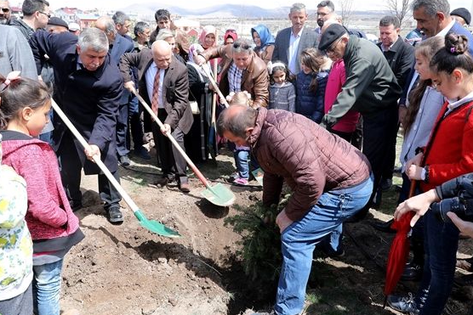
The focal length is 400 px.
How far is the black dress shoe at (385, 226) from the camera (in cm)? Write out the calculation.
Edges: (371, 225), (394, 221)
Physical size across the view ~ 25.3 cm
Size in pixels = sqrt((394 - 371)**2 + (225 - 221)**2) = 23 px
Distance = focal length * physical size / size in pixels = 400 * 25.3 / 23 = 440.0 cm
